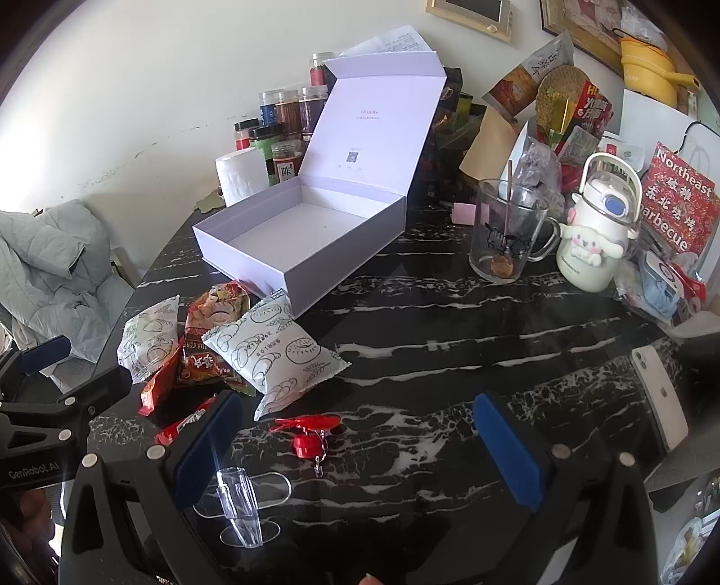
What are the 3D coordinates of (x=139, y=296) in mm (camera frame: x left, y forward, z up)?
(336, 328, 22)

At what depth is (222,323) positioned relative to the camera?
0.236 meters

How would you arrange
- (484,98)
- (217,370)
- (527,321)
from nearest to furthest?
1. (217,370)
2. (527,321)
3. (484,98)

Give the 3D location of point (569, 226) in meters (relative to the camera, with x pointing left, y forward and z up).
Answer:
(-0.269, 0.263, 0.108)

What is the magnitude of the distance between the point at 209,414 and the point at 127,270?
103.8cm

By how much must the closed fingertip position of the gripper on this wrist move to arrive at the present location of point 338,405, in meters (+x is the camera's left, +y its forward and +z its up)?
(0.017, 0.083, -0.039)

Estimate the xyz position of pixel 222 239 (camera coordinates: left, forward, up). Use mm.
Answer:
(213, 389, 113)

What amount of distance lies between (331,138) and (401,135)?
0.134 metres

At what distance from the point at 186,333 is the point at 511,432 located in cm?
24.7

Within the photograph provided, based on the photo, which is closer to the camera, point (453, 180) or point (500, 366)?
point (500, 366)

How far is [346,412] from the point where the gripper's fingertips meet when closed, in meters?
0.091

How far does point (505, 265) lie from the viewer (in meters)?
0.289

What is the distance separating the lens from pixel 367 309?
28.8cm

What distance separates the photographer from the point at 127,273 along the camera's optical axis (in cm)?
74.6

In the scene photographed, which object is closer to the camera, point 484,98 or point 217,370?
point 217,370

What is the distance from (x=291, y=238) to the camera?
393 millimetres

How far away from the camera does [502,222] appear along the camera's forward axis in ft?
0.822

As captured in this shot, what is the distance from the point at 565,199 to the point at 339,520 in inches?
20.25

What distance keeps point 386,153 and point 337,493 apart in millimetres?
418

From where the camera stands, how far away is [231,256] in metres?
0.294

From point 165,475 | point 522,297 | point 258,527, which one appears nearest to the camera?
point 165,475

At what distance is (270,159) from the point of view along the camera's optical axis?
48.6 cm

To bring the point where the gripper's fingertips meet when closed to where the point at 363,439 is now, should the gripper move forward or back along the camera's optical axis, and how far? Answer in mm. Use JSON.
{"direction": "forward", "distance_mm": 62}

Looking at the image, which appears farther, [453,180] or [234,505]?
[453,180]

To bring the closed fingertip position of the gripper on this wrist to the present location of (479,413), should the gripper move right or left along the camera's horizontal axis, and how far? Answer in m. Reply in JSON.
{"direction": "right", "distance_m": 0.049}

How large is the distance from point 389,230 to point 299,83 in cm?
47.3

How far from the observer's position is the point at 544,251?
0.296 m
